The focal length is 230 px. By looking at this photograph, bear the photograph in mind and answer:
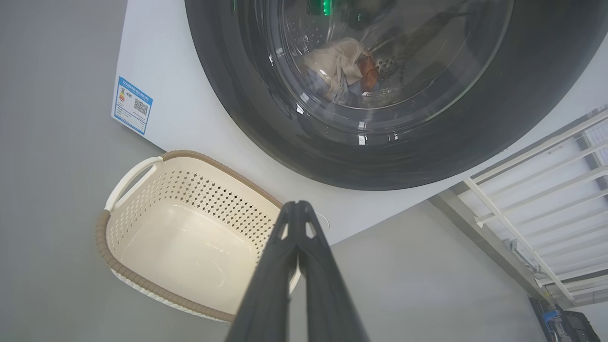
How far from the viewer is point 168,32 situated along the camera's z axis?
0.325m

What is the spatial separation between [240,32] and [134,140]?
355 millimetres

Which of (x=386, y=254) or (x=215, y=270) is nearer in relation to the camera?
(x=215, y=270)

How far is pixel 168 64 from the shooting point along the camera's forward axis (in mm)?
359

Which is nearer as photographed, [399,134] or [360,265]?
[399,134]

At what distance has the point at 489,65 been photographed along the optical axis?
0.286m

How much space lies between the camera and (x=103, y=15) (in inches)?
21.89

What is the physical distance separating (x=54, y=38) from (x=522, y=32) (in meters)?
0.848

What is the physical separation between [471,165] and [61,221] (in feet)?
2.060

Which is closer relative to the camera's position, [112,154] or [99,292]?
[99,292]

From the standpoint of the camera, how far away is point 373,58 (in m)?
0.418

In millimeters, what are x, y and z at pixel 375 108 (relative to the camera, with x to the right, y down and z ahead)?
(124, -101, 413)

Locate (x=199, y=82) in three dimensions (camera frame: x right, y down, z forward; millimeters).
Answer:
(-171, -132, 369)

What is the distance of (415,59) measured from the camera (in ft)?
1.230

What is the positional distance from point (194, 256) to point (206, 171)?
16.8 cm

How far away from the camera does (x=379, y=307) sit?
2.118 ft

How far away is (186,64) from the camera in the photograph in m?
0.353

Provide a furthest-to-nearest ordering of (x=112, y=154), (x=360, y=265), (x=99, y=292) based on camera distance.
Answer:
(x=360, y=265), (x=112, y=154), (x=99, y=292)

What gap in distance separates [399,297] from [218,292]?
0.578m

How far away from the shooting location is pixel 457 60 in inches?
12.79

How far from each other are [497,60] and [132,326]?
0.617 m

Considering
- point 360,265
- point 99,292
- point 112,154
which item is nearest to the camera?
point 99,292

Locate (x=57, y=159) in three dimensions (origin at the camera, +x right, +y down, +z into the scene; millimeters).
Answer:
(-429, -10, 375)
